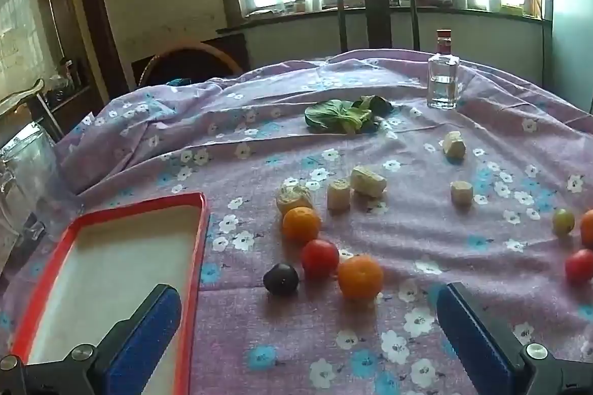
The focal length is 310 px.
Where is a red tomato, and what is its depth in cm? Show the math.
Position in the image: (320, 255)
Edges: (300, 258), (339, 258)
Span in the image = 339 - 300 = 39 px
Physical span ~ 3.2 cm
Distance from the camera = focal length * physical span / span in the image = 310 * 3.2 / 39 = 25.4 cm
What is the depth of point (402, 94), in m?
0.552
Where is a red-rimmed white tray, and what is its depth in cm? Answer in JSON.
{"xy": [108, 260], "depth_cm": 30.4}
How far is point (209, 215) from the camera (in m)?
0.350
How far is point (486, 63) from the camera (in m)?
1.425
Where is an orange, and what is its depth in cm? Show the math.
Position in the image: (359, 273)
Edges: (337, 277), (382, 277)
Span in the image = 382 - 337 = 45 px
Physical span ~ 3.5 cm
Distance from the camera = focal length * physical span / span in the image = 310 * 3.5 / 45 = 24.1 cm
